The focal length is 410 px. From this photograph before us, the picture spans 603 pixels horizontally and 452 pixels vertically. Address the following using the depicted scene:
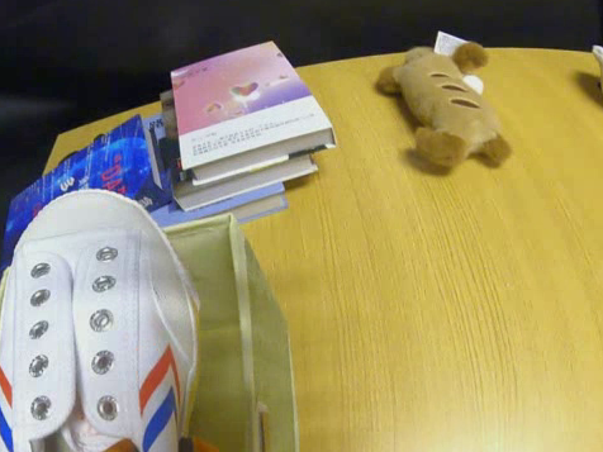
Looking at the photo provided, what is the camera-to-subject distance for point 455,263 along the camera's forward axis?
0.397m

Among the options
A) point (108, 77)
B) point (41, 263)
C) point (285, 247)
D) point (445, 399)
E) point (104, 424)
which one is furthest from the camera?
point (108, 77)

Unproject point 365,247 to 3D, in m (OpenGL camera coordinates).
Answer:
(0.067, -0.024, -0.428)

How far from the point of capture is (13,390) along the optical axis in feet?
0.353

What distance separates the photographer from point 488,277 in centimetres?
38.0

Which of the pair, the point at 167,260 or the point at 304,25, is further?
the point at 304,25

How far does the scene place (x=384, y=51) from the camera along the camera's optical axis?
0.701 meters

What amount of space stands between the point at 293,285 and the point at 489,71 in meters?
0.530

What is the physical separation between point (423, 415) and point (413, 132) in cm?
38.6

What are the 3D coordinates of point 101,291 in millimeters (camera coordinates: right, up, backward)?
(-73, -28, -139)

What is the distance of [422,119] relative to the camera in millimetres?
492

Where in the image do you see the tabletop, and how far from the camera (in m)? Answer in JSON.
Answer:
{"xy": [487, 309], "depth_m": 0.360}

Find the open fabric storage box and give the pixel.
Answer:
(252, 350)

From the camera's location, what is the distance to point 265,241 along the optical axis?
45.5 centimetres

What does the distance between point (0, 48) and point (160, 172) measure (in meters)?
0.472

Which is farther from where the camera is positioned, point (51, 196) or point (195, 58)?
point (195, 58)

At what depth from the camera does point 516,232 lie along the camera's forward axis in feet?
1.333

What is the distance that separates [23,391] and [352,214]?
0.389m

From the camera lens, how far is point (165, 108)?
0.556m
